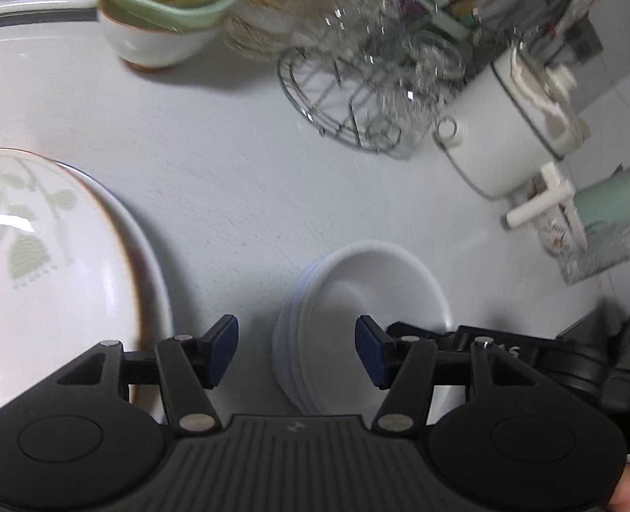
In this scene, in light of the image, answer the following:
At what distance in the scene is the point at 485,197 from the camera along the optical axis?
1.478 feet

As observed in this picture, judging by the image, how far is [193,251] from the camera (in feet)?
0.685

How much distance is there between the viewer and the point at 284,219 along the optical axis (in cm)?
25.5

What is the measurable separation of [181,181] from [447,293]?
0.264 m

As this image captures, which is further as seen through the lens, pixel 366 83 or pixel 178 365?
pixel 366 83

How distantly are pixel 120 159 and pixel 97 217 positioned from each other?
0.091m

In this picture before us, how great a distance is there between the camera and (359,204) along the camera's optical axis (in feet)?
0.991

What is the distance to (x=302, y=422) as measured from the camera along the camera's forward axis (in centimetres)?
6.2

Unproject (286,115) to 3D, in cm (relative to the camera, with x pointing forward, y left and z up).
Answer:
(30.2, 2.6, 13.4)

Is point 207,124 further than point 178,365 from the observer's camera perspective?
Yes

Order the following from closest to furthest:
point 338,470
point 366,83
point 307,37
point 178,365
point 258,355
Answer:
point 338,470, point 178,365, point 258,355, point 307,37, point 366,83

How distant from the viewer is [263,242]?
238mm

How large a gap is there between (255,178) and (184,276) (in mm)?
98

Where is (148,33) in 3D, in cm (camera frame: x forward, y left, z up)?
(17.8, 11.6, 15.7)

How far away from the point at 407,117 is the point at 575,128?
0.237 m

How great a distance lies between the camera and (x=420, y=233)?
0.332 m

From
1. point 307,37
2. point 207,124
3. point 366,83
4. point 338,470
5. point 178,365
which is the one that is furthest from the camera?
point 366,83

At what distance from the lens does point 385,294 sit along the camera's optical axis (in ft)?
0.723

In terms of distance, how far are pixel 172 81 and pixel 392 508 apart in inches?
12.53

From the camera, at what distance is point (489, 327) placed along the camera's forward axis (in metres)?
0.338

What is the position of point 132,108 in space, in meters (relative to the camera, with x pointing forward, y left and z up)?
(0.222, 0.144, 0.117)

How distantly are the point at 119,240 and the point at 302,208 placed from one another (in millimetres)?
157

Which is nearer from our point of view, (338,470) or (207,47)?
(338,470)
